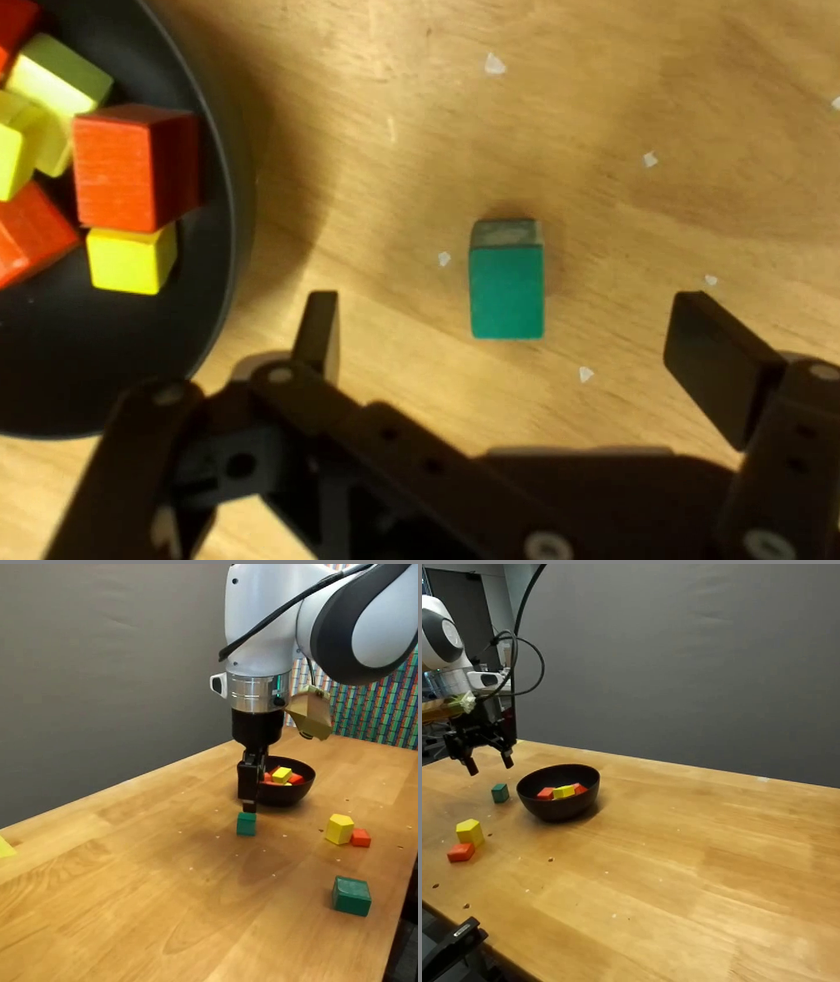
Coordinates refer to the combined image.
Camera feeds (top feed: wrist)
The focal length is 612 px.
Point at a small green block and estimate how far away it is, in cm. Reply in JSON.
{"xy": [506, 288], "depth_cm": 20.0}
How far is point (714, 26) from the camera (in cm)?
19.6
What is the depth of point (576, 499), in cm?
8.5
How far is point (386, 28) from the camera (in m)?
0.212
